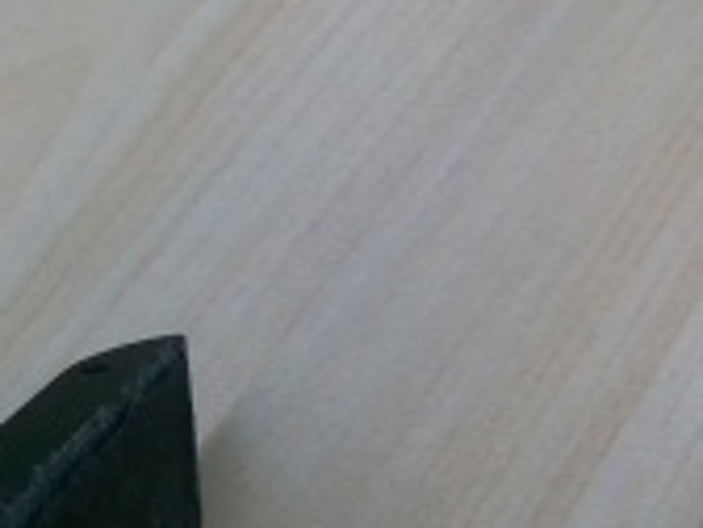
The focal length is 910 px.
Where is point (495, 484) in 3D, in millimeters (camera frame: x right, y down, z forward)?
(17, 26, 106)

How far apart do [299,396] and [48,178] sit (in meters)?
0.04

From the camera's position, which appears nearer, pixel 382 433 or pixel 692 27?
pixel 382 433

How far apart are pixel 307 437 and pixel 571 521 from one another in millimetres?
33

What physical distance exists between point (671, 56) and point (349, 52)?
0.05 m

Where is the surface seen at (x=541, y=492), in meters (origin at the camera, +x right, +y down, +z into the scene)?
(0.023, 0.027, 0.105)

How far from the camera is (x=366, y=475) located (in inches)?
4.21

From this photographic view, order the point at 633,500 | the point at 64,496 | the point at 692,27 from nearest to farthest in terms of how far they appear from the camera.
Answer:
the point at 64,496
the point at 633,500
the point at 692,27

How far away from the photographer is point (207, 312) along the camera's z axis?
0.12 metres

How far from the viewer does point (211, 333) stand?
0.380ft

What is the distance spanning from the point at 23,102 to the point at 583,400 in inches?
3.35

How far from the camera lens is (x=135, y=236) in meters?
0.12

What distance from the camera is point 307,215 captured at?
122 millimetres

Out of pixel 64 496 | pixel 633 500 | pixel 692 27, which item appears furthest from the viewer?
pixel 692 27

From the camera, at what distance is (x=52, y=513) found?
6.7cm

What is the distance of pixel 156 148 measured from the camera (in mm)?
128

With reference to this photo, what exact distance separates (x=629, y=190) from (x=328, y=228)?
0.136 feet

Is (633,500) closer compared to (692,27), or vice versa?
(633,500)

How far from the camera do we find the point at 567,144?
0.13 meters

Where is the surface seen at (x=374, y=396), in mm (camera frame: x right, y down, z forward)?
(3, 16, 111)

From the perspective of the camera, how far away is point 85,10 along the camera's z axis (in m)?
0.14
